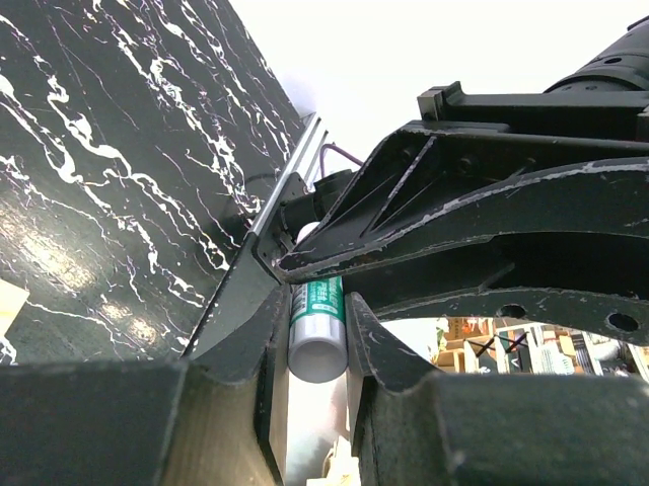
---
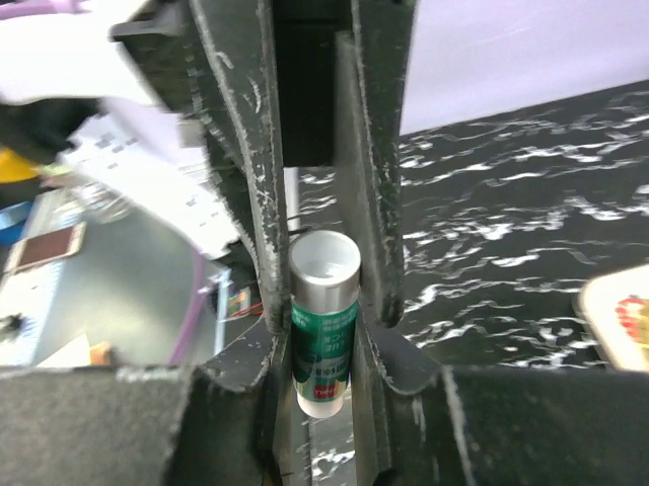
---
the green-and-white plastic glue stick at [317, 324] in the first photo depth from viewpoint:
12 centimetres.
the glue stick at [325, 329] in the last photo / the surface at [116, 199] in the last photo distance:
75 centimetres.
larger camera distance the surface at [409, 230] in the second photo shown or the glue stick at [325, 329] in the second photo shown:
The surface at [409, 230] in the second photo shown.
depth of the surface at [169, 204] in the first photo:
41 centimetres.
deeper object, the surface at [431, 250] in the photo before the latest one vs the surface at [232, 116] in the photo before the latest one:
The surface at [232, 116] in the photo before the latest one.
